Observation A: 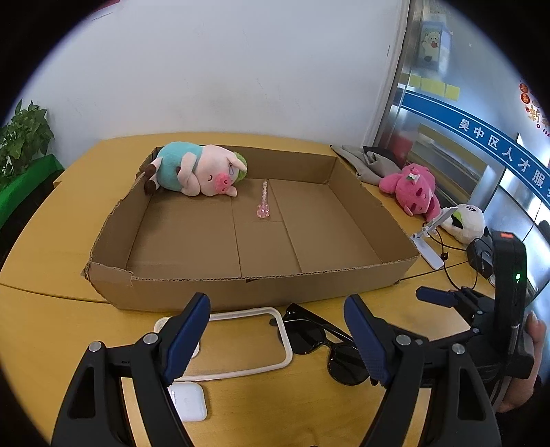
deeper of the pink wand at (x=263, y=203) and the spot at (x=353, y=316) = the pink wand at (x=263, y=203)
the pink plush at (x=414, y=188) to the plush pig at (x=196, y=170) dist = 56.0 centimetres
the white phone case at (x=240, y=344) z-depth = 21.3 centimetres
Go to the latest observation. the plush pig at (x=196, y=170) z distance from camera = 34.8 centimetres
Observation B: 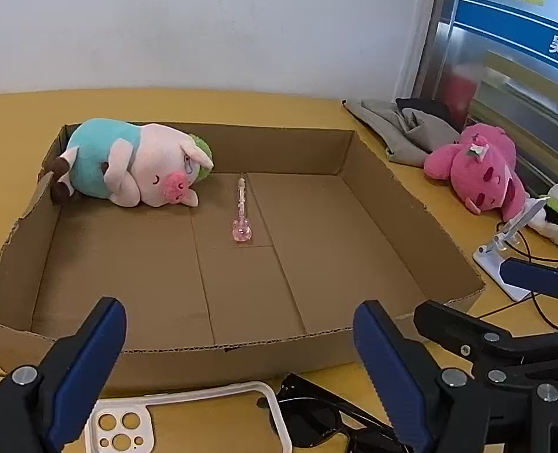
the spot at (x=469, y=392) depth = 7.1 centimetres
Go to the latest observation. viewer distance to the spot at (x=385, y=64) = 98.9 centimetres
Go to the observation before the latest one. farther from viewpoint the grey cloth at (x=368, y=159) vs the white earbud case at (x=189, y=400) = the grey cloth
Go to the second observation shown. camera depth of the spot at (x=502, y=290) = 43.9 centimetres
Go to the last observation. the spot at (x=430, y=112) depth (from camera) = 91.0 centimetres
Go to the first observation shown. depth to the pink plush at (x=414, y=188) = 49.9 centimetres
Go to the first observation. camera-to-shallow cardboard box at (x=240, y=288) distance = 19.4 centimetres
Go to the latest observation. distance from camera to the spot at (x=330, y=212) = 49.9 centimetres
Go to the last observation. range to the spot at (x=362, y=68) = 97.8 centimetres
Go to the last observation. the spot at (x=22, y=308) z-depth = 24.4 centimetres
